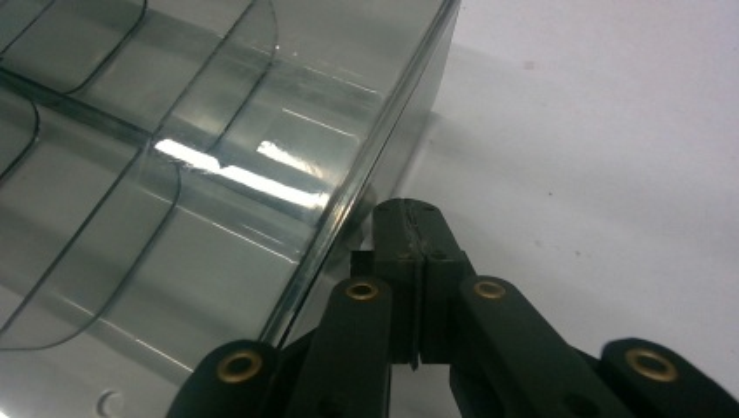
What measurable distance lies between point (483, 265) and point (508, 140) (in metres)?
0.081

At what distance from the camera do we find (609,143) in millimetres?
224

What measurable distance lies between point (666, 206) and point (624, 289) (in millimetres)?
58

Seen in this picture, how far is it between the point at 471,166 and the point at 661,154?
11.3cm

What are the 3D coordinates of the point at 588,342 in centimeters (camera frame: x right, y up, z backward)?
(10.5, -6.4, -18.0)

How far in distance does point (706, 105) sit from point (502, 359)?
0.276 metres

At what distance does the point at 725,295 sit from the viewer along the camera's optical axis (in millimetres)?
188

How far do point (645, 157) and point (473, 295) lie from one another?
0.214 meters

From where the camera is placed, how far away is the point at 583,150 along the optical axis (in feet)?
0.730

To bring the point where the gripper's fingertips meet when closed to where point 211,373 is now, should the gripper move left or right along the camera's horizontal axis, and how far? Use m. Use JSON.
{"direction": "left", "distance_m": 0.031}

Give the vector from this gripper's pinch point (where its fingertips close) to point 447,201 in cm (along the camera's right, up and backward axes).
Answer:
(3.5, 1.0, -9.9)

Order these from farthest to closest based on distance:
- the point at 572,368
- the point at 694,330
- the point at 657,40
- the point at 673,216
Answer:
the point at 657,40
the point at 673,216
the point at 694,330
the point at 572,368

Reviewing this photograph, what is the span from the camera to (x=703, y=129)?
22.6cm

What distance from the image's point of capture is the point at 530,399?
4.9 centimetres

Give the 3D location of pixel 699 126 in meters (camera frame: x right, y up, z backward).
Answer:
(0.200, 0.050, -0.228)

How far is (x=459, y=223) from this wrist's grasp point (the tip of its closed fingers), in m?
0.102

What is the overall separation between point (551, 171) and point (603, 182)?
2.9 centimetres

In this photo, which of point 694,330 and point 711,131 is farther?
point 711,131

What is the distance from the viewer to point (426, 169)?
219 millimetres

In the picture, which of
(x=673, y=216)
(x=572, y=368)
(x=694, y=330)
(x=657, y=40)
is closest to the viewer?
(x=572, y=368)

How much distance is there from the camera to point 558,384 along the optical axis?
0.161ft

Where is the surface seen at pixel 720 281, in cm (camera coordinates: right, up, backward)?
(17.8, -3.7, -19.1)

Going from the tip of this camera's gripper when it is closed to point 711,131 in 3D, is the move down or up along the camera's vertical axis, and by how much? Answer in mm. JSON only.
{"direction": "up", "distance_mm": 53}

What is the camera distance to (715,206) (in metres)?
0.207

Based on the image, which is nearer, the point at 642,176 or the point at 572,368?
the point at 572,368

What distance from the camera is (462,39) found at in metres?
0.259

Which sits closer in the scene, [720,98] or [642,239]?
[642,239]
